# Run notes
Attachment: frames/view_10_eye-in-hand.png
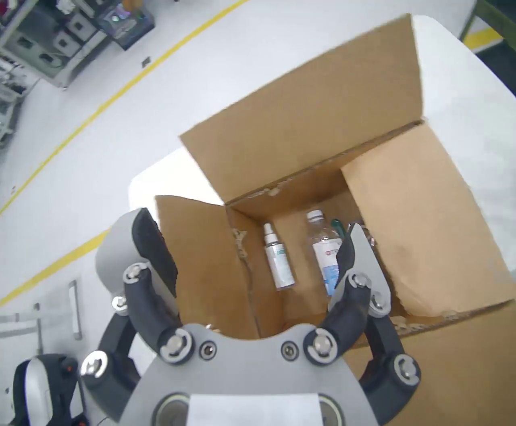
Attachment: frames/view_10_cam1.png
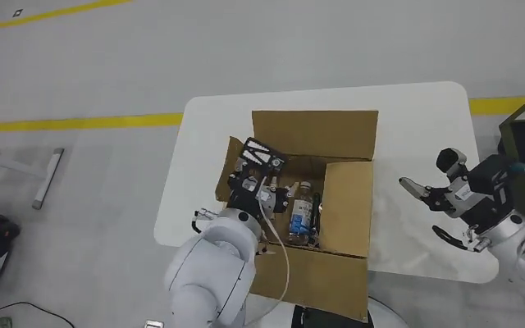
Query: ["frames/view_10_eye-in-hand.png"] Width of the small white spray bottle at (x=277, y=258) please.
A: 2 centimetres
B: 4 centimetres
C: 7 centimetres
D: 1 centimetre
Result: B
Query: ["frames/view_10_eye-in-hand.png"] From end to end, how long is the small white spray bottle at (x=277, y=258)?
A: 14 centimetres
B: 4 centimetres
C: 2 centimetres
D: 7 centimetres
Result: A
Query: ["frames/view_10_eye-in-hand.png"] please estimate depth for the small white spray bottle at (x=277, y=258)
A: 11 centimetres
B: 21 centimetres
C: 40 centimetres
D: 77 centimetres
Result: C
